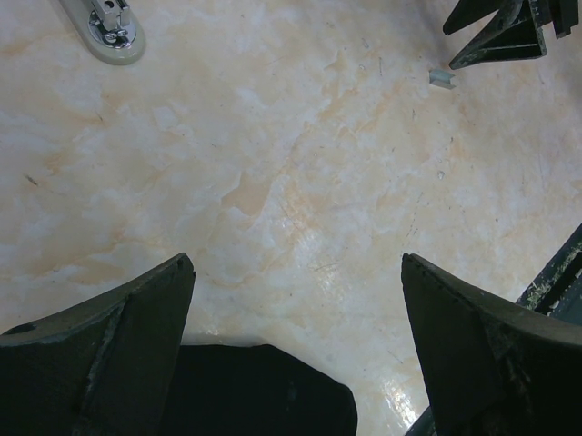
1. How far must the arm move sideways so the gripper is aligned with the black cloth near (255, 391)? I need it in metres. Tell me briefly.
Roughly 0.027 metres left.
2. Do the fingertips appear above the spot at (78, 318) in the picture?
Yes.
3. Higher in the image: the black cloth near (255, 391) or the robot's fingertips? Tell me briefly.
In the image, the robot's fingertips appear higher than the black cloth near (255, 391).
